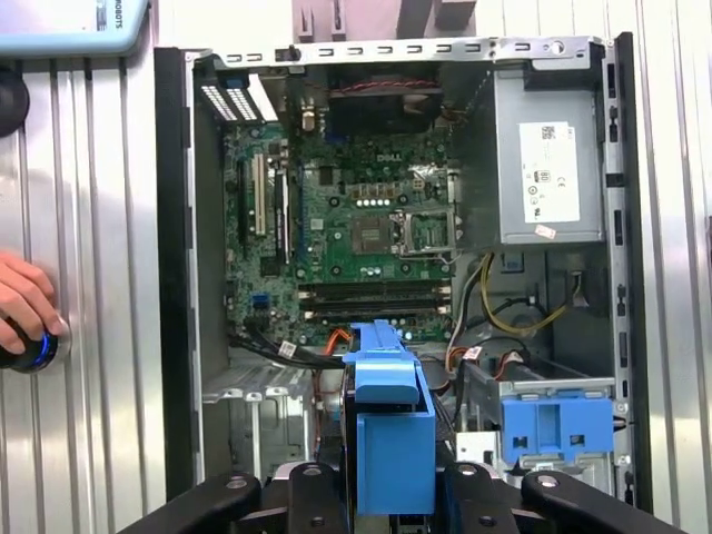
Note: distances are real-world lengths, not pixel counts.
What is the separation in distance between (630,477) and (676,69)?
18.02 inches

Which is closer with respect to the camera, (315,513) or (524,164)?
(315,513)

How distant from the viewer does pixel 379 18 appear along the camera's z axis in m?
0.496

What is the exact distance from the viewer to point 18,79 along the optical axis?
1.633 ft

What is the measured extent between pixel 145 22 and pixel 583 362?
22.79 inches

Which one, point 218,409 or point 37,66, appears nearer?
point 218,409

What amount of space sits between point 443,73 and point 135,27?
1.148 feet

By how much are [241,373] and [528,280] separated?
320mm

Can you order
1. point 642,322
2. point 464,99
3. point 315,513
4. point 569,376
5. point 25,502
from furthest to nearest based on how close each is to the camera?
point 25,502, point 464,99, point 569,376, point 642,322, point 315,513

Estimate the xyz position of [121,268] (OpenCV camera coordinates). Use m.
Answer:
(-0.263, -0.004, 0.499)

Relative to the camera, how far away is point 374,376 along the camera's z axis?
122 mm

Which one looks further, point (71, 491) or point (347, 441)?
point (71, 491)

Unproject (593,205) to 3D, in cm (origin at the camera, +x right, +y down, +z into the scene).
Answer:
(18.5, -5.1, 33.8)

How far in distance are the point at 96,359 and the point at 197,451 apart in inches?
9.78

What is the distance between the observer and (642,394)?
1.057ft

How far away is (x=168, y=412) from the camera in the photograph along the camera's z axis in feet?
1.051

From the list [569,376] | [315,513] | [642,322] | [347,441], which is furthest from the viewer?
[569,376]

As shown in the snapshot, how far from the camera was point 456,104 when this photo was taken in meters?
0.405

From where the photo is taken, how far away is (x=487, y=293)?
48.6 cm

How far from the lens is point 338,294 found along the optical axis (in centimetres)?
47.2

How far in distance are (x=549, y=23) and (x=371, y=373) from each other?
543 mm

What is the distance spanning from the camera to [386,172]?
1.557 ft

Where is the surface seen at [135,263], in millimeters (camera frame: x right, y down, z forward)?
(-248, -10, 499)
